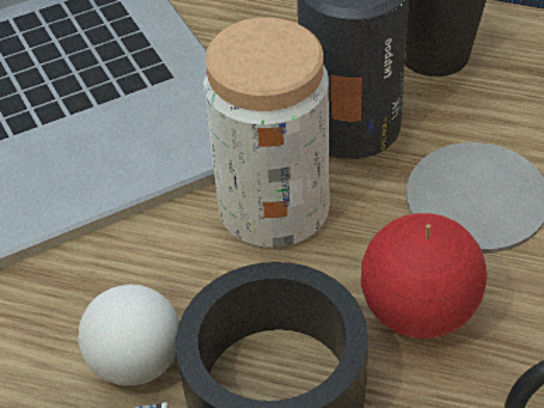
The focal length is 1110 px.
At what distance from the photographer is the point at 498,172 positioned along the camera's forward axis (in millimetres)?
702

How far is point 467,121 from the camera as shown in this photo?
740 millimetres

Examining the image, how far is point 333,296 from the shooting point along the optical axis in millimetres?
589

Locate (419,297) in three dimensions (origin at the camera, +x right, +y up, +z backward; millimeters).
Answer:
(78, -49, -581)

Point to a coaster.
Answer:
(482, 193)

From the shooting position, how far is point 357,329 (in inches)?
22.58

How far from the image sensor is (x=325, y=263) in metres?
0.665

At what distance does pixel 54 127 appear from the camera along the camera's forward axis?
0.734m

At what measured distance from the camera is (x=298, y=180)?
2.066 ft

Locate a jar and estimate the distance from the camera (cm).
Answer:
[269,130], 59.4 cm

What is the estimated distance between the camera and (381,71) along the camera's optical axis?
665 millimetres
